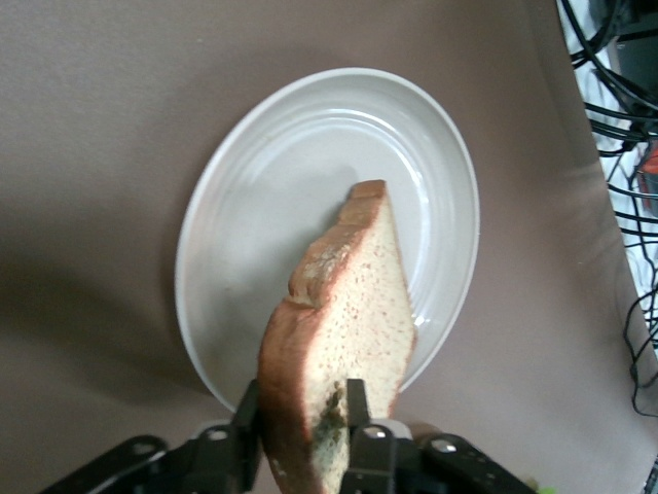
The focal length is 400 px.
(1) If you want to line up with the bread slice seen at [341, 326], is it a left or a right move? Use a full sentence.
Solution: With respect to the fingers, the bread slice seen at [341, 326] is located on the right.
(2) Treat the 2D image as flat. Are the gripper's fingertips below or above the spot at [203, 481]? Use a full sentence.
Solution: The gripper's fingertips appear above the spot at [203, 481] in the 2D image.
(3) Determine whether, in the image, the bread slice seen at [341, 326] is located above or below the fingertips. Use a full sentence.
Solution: In the image, the bread slice seen at [341, 326] is above the fingertips.
